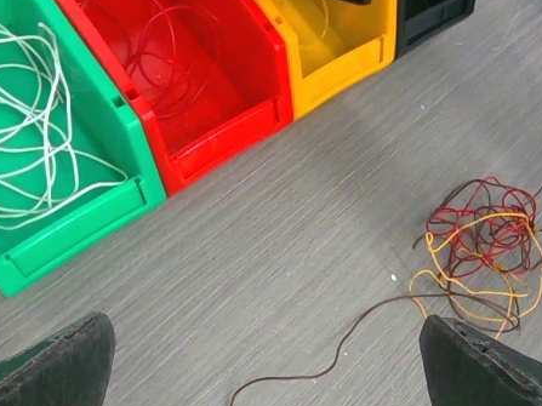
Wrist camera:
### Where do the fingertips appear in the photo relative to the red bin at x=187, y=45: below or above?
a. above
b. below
b

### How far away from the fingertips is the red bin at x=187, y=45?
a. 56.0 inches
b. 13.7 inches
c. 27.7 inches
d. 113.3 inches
b

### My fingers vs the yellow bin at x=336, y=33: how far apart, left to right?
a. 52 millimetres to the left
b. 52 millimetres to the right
b

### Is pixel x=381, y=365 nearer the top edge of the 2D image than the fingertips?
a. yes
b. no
b

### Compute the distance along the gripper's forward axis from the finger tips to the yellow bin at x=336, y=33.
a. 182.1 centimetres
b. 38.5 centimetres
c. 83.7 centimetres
b

